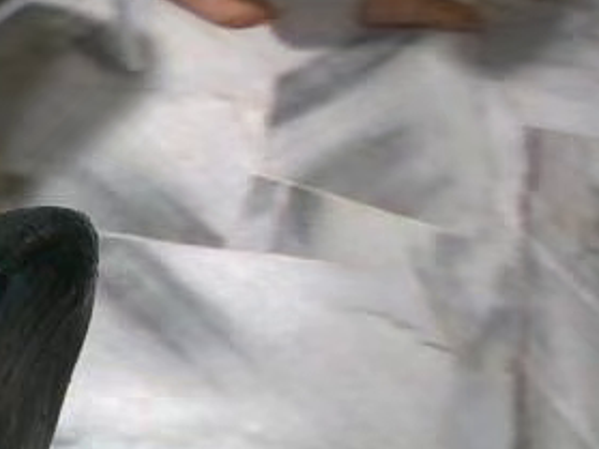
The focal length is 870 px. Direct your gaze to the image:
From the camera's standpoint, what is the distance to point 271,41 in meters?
1.293

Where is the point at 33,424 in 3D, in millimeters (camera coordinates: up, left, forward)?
(-19, 26, 84)

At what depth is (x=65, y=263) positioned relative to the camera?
0.292ft

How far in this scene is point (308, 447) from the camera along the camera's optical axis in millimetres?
881

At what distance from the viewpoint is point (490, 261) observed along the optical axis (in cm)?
107.0

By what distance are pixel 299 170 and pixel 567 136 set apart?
40.7cm

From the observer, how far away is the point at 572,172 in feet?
3.910

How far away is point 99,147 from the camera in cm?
110.5

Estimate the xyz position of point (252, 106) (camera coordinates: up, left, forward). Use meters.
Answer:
(0.164, 0.065, 1.192)

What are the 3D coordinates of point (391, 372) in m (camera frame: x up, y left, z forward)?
(-0.159, -0.100, 0.948)

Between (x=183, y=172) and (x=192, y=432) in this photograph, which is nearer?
(x=192, y=432)

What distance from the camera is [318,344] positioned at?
95.7 centimetres

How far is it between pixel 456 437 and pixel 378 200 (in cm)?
32.5

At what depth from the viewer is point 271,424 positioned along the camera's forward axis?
2.928 ft

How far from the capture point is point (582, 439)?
36.60 inches

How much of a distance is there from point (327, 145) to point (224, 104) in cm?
15.4

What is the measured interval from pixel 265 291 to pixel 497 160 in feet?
1.324

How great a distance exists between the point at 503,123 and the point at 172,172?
0.485 m

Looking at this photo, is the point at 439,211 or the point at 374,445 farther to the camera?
the point at 439,211

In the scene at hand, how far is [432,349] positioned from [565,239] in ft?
0.861
